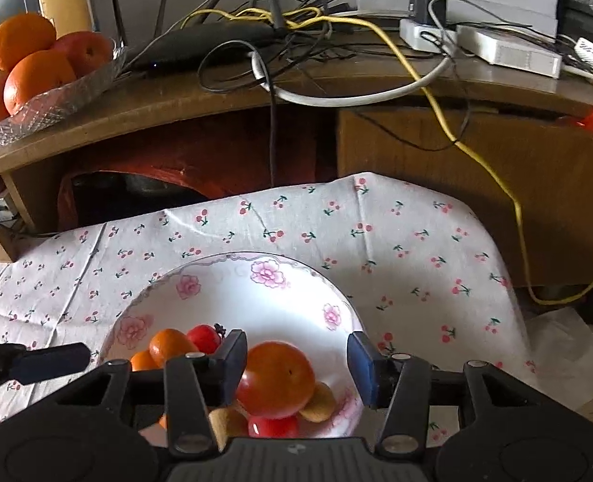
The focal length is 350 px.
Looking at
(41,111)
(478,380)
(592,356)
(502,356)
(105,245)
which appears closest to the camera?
(478,380)

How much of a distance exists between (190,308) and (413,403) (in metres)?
0.220

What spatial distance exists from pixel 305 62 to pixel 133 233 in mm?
251

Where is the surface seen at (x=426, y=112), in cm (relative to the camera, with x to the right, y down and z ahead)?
(11.7, -11.7, 29.0)

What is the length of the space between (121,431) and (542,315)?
2.194 ft

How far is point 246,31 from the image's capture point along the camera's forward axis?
1.234 ft

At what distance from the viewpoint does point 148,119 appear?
288 millimetres

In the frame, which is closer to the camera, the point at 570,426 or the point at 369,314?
the point at 570,426

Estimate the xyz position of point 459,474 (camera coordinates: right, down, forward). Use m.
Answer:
(0.027, 0.038, 0.044)

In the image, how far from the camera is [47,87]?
0.836 ft

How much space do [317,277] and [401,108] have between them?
17.6 cm

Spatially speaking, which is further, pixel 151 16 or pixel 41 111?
pixel 151 16

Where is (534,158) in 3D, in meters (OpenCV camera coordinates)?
(0.244, -0.088, 0.296)

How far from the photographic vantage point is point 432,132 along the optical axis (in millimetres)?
297

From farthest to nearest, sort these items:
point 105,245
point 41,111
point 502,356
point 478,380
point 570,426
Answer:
point 105,245 → point 41,111 → point 502,356 → point 478,380 → point 570,426

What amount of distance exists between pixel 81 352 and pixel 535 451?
0.207 m

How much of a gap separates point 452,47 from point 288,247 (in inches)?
11.35

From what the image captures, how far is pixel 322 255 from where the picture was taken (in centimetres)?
30.1

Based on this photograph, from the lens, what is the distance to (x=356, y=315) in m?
0.214

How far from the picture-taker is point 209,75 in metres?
0.322

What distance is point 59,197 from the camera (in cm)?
38.9

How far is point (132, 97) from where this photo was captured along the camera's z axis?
1.014ft

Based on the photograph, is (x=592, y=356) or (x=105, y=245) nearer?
(x=105, y=245)
